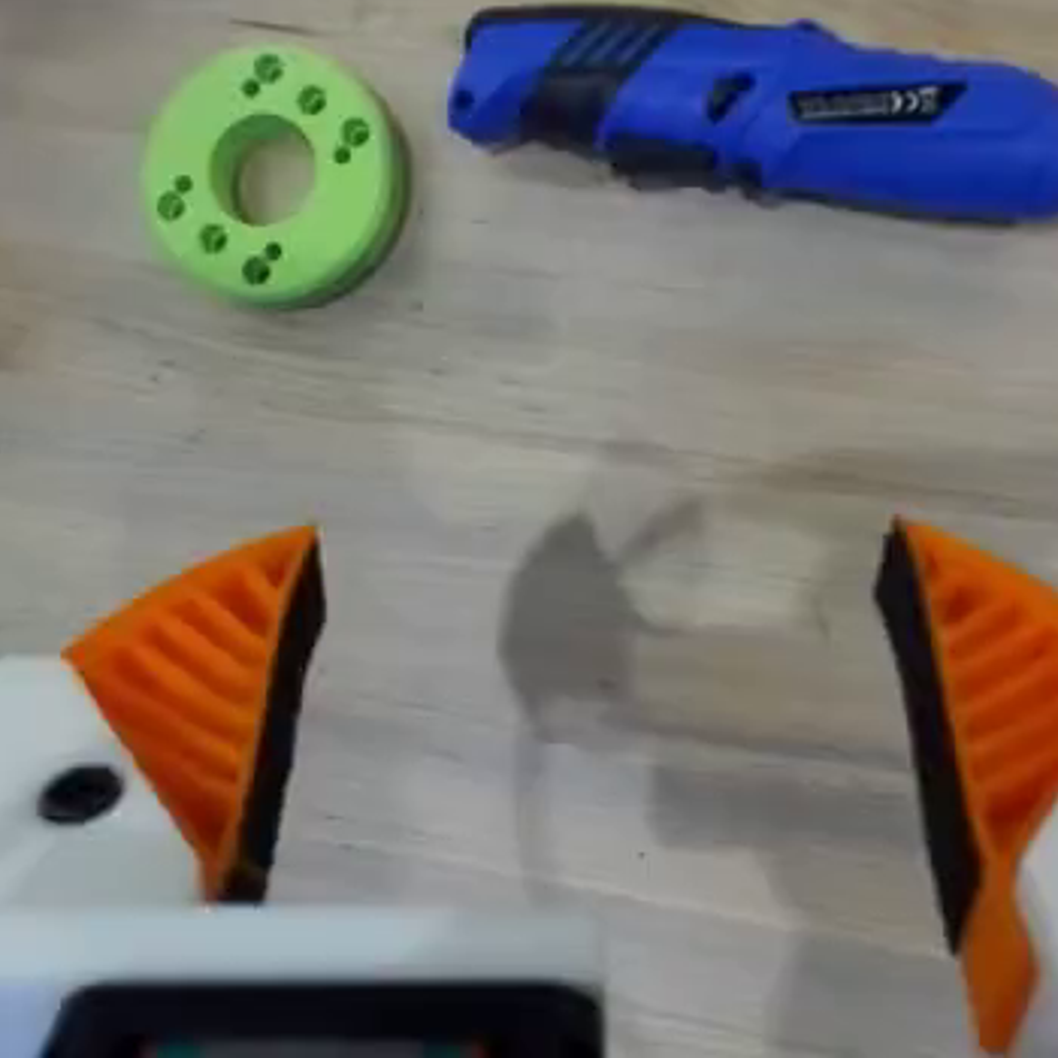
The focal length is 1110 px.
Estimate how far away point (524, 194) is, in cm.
38.3
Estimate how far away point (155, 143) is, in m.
0.379
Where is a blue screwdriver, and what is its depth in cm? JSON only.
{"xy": [790, 119], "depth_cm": 33.0}
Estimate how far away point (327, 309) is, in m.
0.391
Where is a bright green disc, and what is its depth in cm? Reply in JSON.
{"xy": [273, 176], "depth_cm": 39.1}
